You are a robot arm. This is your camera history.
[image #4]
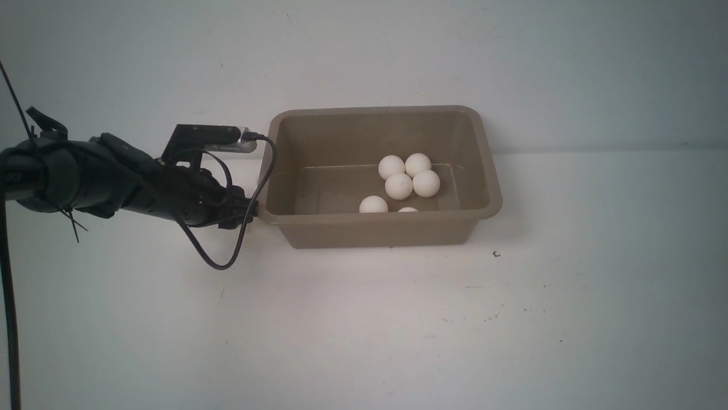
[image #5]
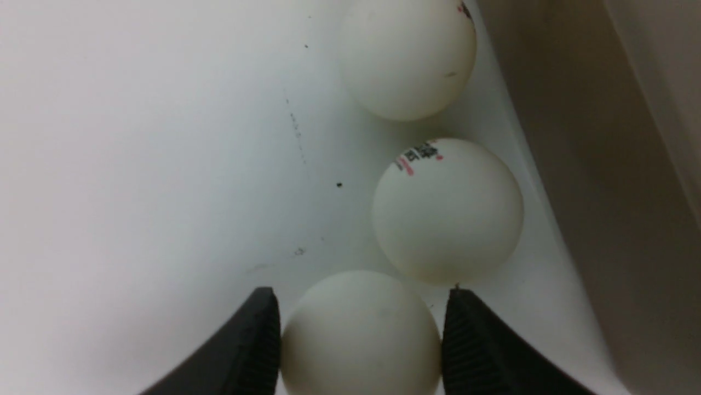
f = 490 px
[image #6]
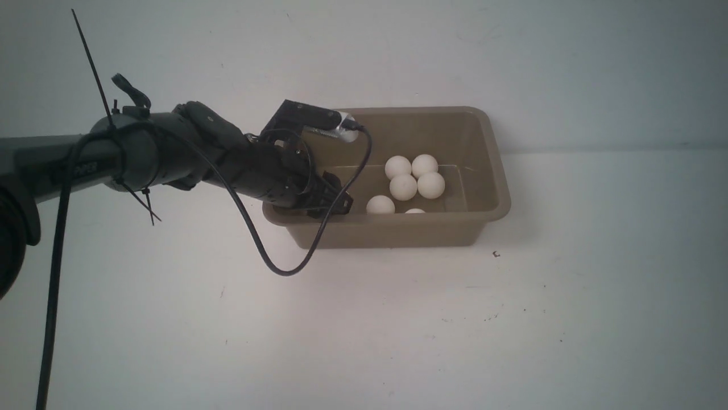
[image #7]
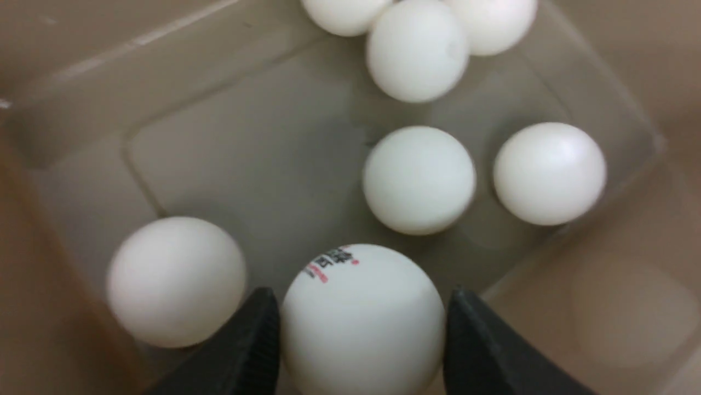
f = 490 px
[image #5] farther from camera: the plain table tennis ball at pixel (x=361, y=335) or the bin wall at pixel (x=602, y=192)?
bin wall

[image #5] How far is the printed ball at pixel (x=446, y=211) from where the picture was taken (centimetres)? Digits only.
11.7

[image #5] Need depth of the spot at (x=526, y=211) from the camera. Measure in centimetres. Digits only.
16.0

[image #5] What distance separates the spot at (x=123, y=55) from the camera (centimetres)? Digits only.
15.2

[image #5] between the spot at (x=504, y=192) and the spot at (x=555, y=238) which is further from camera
spot at (x=555, y=238)

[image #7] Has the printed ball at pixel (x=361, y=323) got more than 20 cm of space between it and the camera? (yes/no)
no

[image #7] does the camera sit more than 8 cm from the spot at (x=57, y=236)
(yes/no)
yes

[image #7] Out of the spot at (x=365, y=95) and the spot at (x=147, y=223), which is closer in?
spot at (x=147, y=223)

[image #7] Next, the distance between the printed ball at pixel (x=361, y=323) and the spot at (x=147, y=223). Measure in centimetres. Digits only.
9.9

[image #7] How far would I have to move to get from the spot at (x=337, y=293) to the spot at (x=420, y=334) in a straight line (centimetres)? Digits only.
2.1

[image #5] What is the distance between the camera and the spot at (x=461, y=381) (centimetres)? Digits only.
10.3

